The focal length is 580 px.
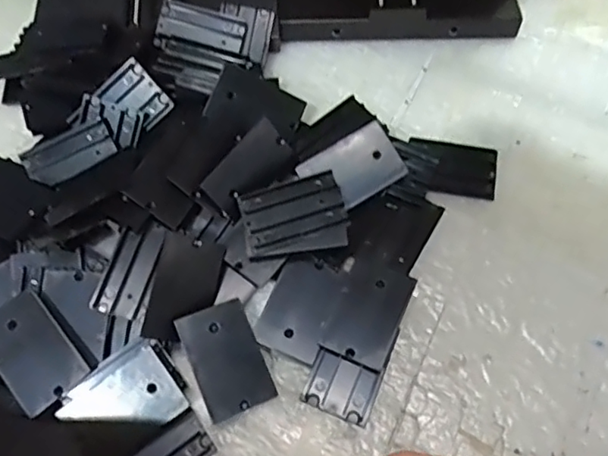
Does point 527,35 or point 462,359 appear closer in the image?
point 462,359

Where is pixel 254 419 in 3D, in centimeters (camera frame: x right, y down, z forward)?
(-2.5, 9.8, 29.8)

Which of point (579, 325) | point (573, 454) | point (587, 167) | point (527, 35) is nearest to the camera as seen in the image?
point (573, 454)

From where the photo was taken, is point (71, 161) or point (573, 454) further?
point (71, 161)

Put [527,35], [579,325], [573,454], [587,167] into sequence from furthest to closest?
[527,35] > [587,167] > [579,325] > [573,454]

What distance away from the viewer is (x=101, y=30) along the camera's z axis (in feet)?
1.227

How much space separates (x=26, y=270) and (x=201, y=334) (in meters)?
0.101

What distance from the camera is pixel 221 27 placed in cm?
38.5

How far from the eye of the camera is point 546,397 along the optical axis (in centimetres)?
30.0

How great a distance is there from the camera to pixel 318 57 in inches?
15.76

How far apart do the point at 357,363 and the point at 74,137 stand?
20.3cm

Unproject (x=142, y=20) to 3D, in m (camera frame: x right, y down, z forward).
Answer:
(-0.107, -0.139, 0.388)

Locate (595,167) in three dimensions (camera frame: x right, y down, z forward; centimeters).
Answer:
(17.9, -3.8, 35.8)

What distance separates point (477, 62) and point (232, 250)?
0.701 ft

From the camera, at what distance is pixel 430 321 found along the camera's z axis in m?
0.318

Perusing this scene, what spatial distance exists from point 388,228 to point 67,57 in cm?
23.3

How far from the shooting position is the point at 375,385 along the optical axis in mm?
302

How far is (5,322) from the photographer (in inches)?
11.65

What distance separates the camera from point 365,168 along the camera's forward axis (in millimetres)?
335

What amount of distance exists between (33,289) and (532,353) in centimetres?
26.6

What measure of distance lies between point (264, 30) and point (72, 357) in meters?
0.236

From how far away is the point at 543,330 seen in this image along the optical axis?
315mm
